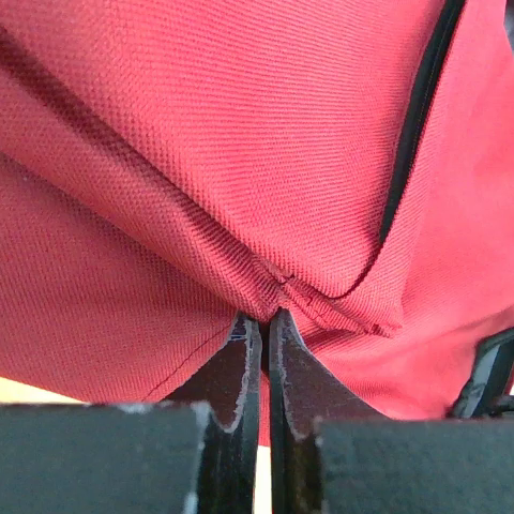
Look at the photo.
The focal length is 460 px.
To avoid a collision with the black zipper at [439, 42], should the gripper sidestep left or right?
left
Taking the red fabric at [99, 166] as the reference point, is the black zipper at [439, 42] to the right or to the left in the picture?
right
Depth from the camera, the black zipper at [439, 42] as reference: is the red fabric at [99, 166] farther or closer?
closer
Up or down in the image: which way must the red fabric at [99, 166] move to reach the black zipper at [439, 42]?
up
